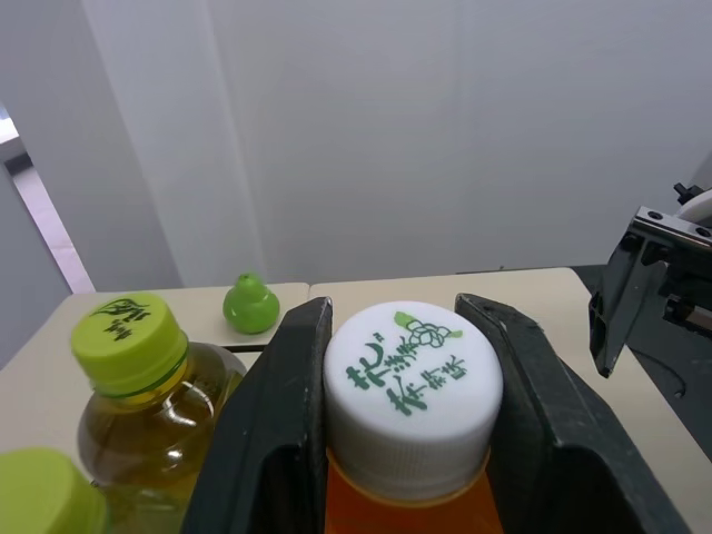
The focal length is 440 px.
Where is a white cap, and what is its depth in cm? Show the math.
Location: (414, 375)
Opposite edges: (413, 302), (413, 500)
Size in the image = 500 - 302 = 198 px
Actual size ~ 3.4 cm
Depth = focal length * actual size / size in the image = 440 * 3.4 / 198 = 7.6 cm
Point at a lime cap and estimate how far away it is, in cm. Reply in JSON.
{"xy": [129, 344], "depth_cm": 13.0}
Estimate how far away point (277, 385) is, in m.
0.064
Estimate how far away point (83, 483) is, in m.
0.096
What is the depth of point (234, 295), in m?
0.512
